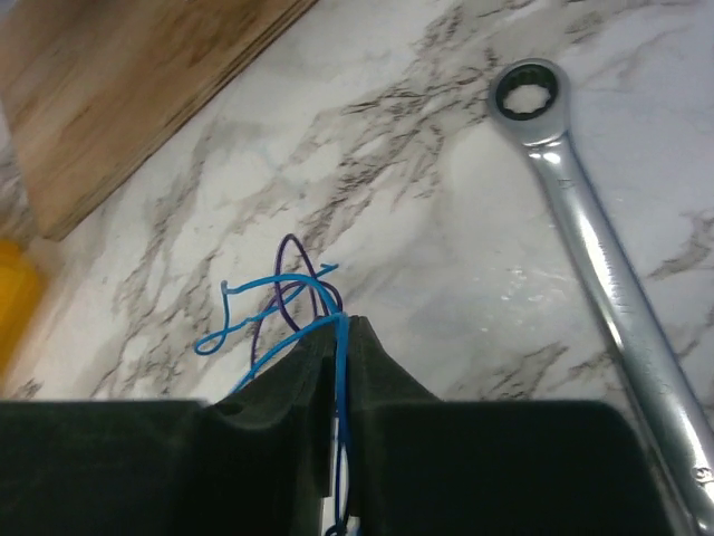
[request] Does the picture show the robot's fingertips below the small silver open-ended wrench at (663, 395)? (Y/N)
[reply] N
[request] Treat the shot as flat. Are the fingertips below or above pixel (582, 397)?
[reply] above
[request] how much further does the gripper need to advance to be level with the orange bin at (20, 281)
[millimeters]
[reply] 88 millimeters
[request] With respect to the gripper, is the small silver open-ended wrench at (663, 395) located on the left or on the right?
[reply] right
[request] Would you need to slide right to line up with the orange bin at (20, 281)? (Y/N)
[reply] N
